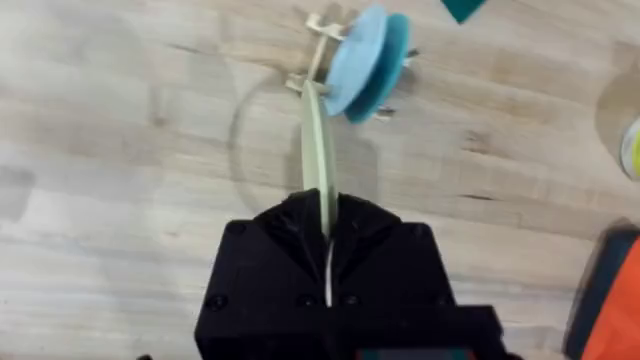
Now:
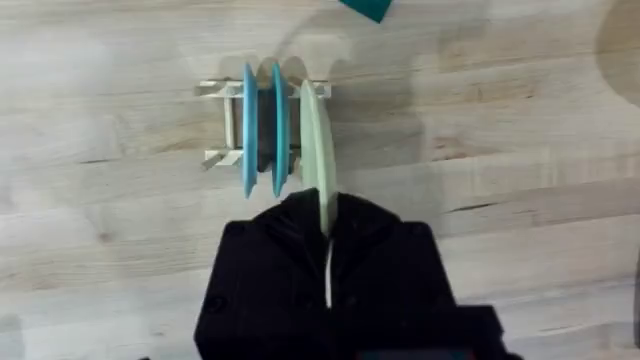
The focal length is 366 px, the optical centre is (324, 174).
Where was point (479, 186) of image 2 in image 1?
[489, 181]
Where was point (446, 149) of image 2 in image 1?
[474, 142]
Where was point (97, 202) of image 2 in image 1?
[170, 87]
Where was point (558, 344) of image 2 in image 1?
[506, 336]
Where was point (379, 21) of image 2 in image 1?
[460, 24]
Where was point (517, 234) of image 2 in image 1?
[504, 231]
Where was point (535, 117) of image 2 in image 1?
[543, 140]
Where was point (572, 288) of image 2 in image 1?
[530, 289]
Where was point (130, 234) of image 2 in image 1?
[189, 127]
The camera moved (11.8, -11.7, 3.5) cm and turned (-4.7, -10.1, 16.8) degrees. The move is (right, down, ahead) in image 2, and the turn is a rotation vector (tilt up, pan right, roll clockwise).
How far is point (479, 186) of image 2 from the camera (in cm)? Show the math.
Match in image 1: (489, 181)
Lens distortion: small
With the camera's turn undone = (489, 181) rotated by (4.7, 10.1, -16.8) degrees = (565, 87)
Parallax in y = 87 - 186 = -99 px
Pixels from centre = 87 - 174 = -87 px
Depth = (focal length * move down - pixels from centre * move ahead) / parallax = (366 * (-11.7) - (-87) * 3.5) / (-99) = (-4282.2 - (-304.5)) / (-99) = -3977.7 / (-99) = 40.2 cm
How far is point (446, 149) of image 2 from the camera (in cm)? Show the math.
Match in image 1: (474, 142)
Lens distortion: small
With the camera's turn undone = (474, 142) rotated by (4.7, 10.1, -16.8) degrees = (536, 50)
Parallax in y = 50 - 149 = -99 px
Pixels from centre = 50 - 174 = -124 px
Depth = (focal length * move down - pixels from centre * move ahead) / parallax = (366 * (-11.7) - (-124) * 3.5) / (-99) = (-4282.2 - (-434)) / (-99) = -3848.2 / (-99) = 38.9 cm
